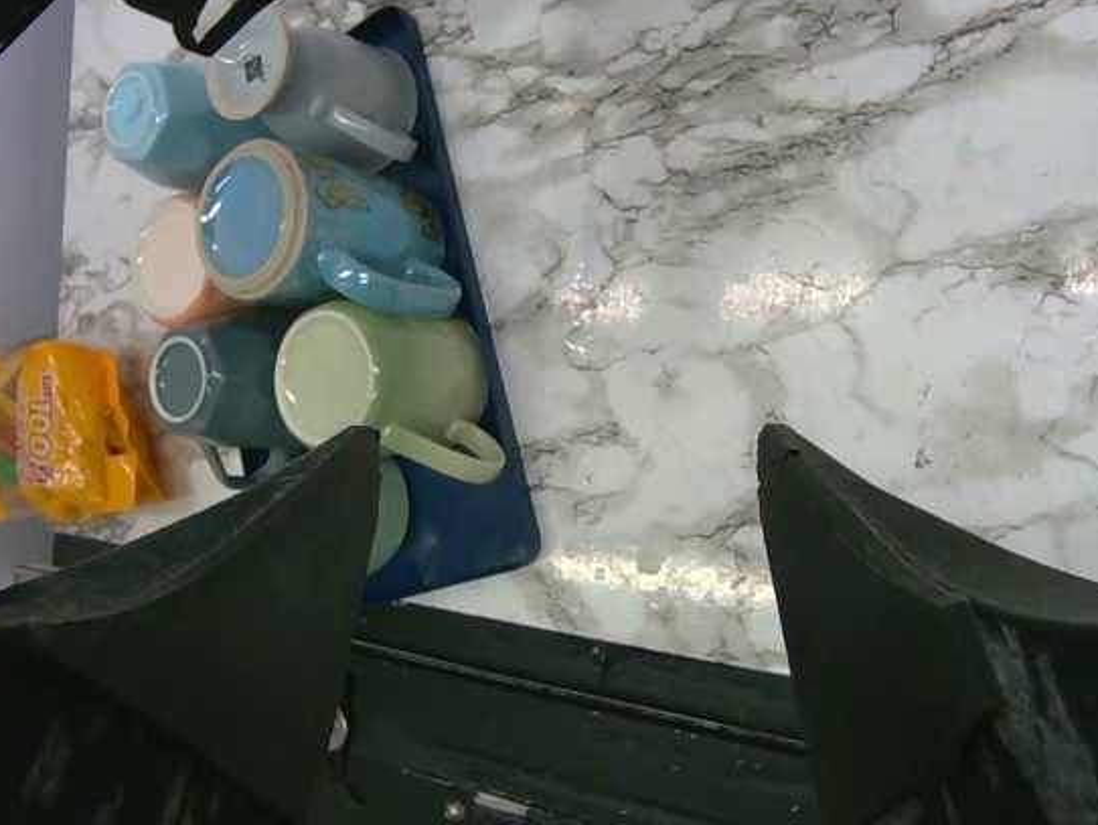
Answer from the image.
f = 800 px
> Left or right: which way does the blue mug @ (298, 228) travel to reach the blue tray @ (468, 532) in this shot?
Right
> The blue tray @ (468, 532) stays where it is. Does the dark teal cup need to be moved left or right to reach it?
Right
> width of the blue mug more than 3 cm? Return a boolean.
True
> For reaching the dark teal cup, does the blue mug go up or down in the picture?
Down
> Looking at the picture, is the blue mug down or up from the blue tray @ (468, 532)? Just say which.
Up
